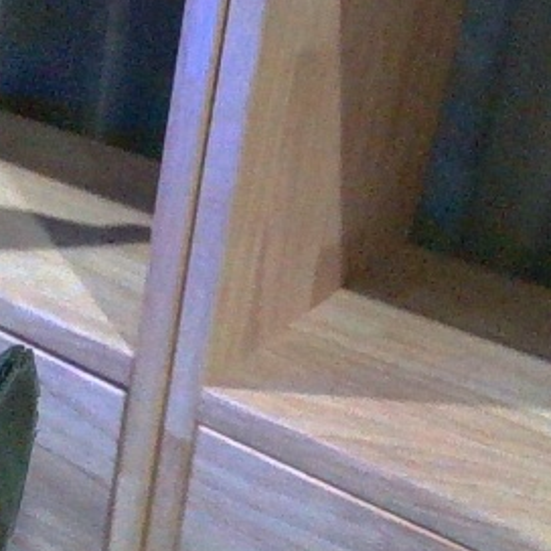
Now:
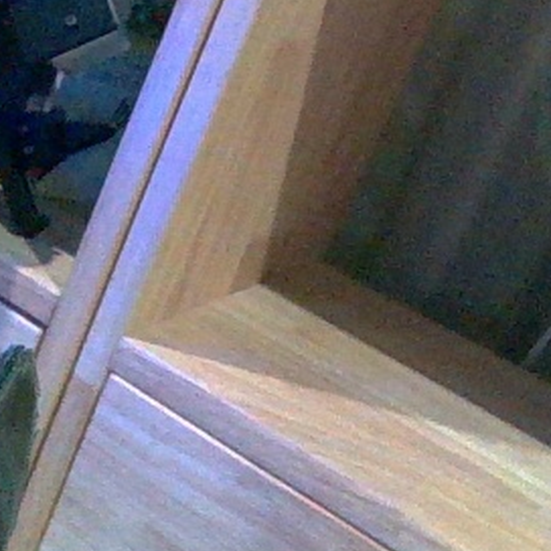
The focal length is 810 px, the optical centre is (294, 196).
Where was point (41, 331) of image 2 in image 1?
[124, 393]
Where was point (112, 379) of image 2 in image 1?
[201, 431]
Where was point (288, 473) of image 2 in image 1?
[392, 503]
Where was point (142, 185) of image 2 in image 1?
[188, 235]
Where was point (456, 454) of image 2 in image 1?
out of view
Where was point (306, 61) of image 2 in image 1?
[334, 64]
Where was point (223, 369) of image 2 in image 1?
[311, 400]
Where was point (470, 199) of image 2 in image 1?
out of view
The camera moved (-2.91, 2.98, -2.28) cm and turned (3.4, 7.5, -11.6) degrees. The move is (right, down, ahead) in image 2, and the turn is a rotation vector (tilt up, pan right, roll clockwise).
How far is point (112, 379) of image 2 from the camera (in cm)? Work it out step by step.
In image 1: (201, 431)
Lens distortion: small
Without the rotation = (201, 431) rotated by (-3.4, -7.5, 11.6) degrees = (36, 455)
Disparity in x = 36 − 112 = -76 px
Pixels from centre = 36 − 294 = -258 px
Depth = (focal length × move right − pixels from centre × move ahead) / disparity = (810 × (-2.91) − (-258) × (-2.28)) / (-76) = (-2357.1 − 588.24) / (-76) = -2945.34 / (-76) = 38.8 cm
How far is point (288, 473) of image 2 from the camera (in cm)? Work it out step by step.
In image 1: (392, 503)
Lens distortion: small
Without the rotation = (392, 503) rotated by (-3.4, -7.5, 11.6) degrees = (217, 561)
Disparity in y = 561 − 473 = 88 px
Pixels from centre = 561 − 196 = 365 px
Depth = (focal length × move down − pixels from centre × move ahead) / disparity = (810 × 2.98 − 365 × (-2.28)) / 88 = (2413.8 − (-832.2)) / 88 = 3246 / 88 = 36.9 cm
